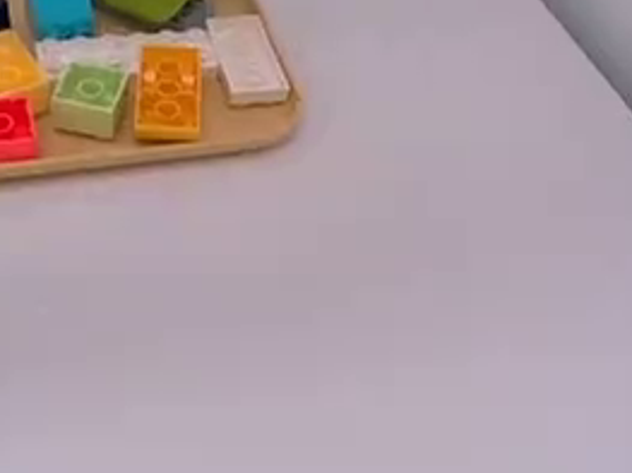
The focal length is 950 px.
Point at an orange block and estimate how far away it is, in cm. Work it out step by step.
Pixel: (167, 106)
Edges: (138, 93), (200, 93)
Size in pixels = 200 − 138 = 62 px
Physical size ≈ 3.2 cm
Distance from the camera = focal length × physical size ÷ size in pixels = 950 × 3.2 ÷ 62 = 49.0 cm
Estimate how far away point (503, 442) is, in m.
0.38
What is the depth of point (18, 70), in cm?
47.8
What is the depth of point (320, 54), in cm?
55.0
